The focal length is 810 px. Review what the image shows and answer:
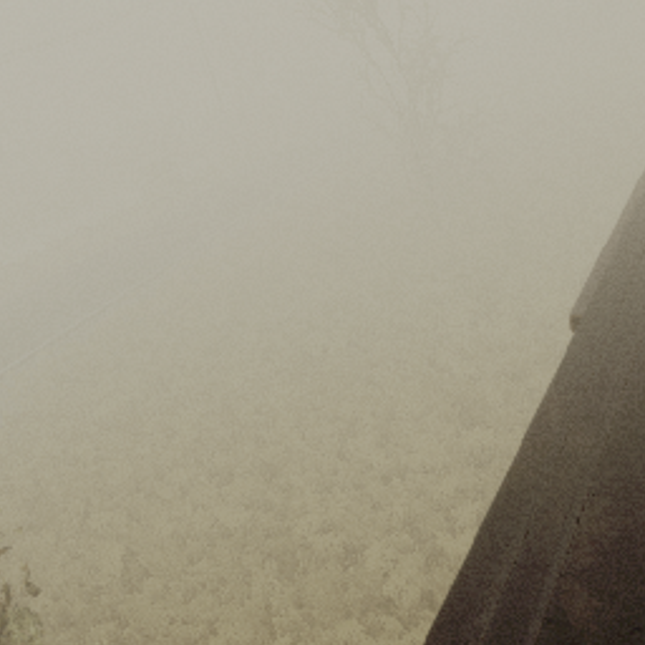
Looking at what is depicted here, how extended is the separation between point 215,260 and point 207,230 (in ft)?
22.3

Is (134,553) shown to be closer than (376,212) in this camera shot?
Yes

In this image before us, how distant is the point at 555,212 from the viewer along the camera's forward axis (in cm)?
2642

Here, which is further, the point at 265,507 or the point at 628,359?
the point at 265,507

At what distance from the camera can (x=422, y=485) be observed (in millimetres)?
14772

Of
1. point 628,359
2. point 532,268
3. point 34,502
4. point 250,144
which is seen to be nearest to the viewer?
point 628,359

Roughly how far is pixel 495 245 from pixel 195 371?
9480 mm

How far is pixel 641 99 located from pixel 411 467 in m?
28.0

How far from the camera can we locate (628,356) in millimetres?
6140

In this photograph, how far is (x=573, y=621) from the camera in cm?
393

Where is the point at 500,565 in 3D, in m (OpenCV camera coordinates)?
(0.83, 1.23, 4.42)

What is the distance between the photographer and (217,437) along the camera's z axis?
710 inches

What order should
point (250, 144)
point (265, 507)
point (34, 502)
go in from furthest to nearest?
1. point (250, 144)
2. point (34, 502)
3. point (265, 507)

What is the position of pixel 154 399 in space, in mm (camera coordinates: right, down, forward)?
(-4485, 1994, 20608)

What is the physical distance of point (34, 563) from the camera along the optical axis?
1446cm

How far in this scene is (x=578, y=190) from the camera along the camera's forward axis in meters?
28.9

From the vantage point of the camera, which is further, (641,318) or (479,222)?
(479,222)

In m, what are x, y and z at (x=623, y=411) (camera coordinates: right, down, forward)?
(1.74, 0.54, 5.51)
